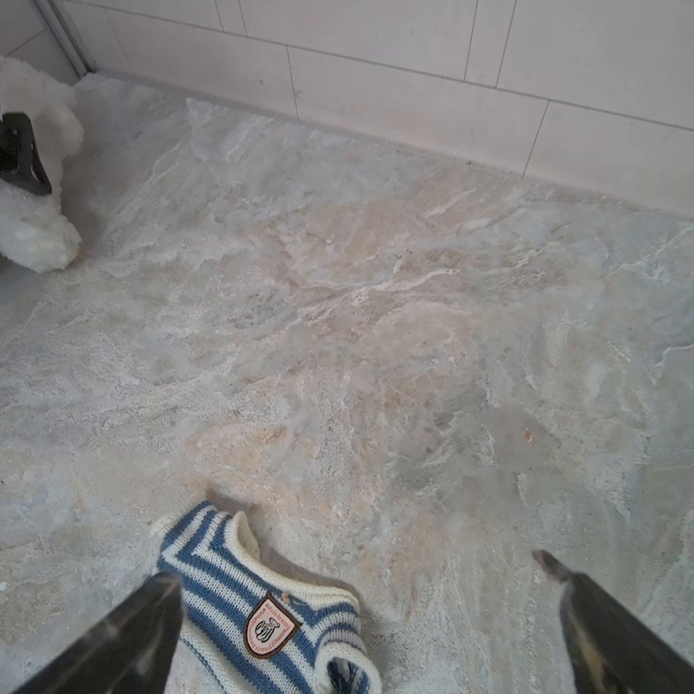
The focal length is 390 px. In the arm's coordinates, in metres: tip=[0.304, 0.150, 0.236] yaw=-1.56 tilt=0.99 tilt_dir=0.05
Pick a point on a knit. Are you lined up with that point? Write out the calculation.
Knit: pixel (273, 630)
Where the gripper would land if lowered straight down: (375, 607)
Error right in the image ≈ -0.074 m
Error up in the image ≈ -0.013 m
Image right, in the arm's axes = (cos(yaw), sin(yaw)) = (cos(-1.56), sin(-1.56)) = (0.011, -1.000)
Image up, in the arm's axes = (-sin(yaw), cos(yaw)) = (1.000, 0.011)
Move = error right · image right + error up · image up = -0.074 · (0.011, -1.000) + (-0.013) · (1.000, 0.011) = (-0.014, 0.074) m
New position = tip + move = (0.304, 0.150) + (-0.014, 0.074) = (0.290, 0.224) m
Distance to move = √((-0.014)² + 0.074²) = 0.075 m
Lined up (within 0.02 m)? 0.075 ≥ 0.02, so no
